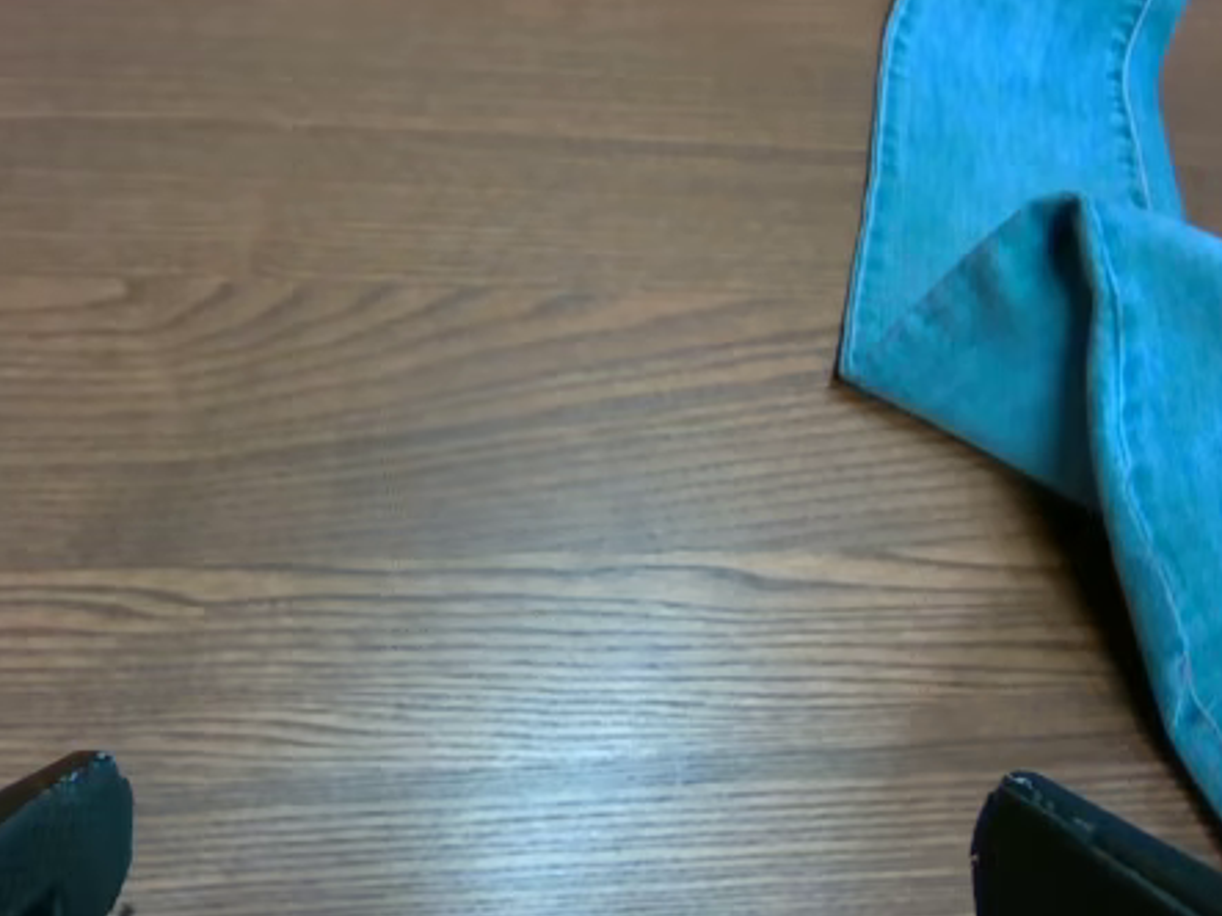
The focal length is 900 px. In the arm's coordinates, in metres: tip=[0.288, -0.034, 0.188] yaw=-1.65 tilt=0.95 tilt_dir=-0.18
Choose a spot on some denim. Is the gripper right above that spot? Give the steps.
Denim: at (1193, 387)
Where the gripper would land: (456, 902)
Error right in the picture ≈ 0.254 m
Error up in the picture ≈ 0.173 m
Picture right, in the arm's axes = (cos(yaw), sin(yaw)) = (cos(-1.65), sin(-1.65)) = (-0.079, -0.997)
Picture up, in the arm's axes = (-sin(yaw), cos(yaw)) = (0.997, -0.079)
Move = error right × picture right + error up × picture up = 0.254 × (-0.079, -0.997) + 0.173 × (0.997, -0.079) = (0.152, -0.267) m
Target = tip + move = (0.288, -0.034) + (0.152, -0.267) = (0.440, -0.301) m
Distance to move = √(0.152² + (-0.267)²) = 0.307 m
Lined up (within 0.02 m)? 0.307 ≥ 0.02, so no
